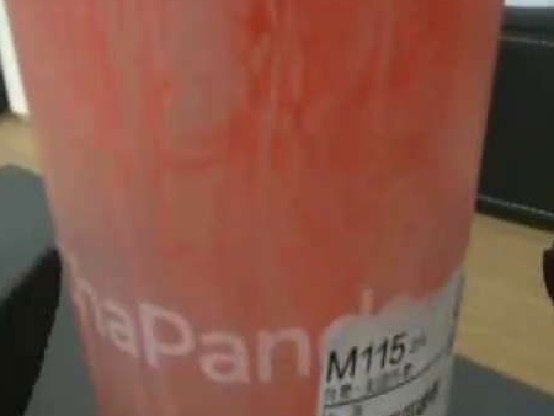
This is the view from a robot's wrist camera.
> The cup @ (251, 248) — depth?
roughly 7.2 centimetres
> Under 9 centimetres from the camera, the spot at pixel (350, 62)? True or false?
true
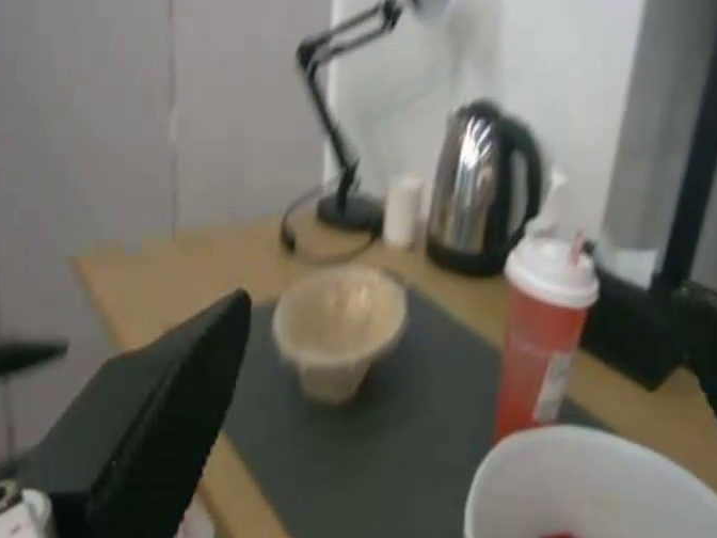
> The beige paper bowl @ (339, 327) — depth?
roughly 71.0 centimetres
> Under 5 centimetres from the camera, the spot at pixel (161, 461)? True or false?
false
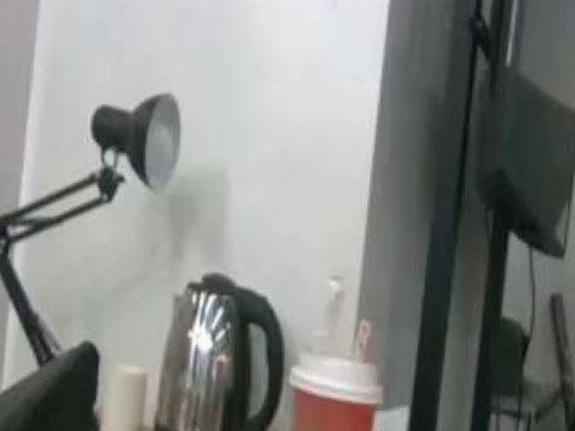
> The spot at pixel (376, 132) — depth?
roughly 103.3 centimetres
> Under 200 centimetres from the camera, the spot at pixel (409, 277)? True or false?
true
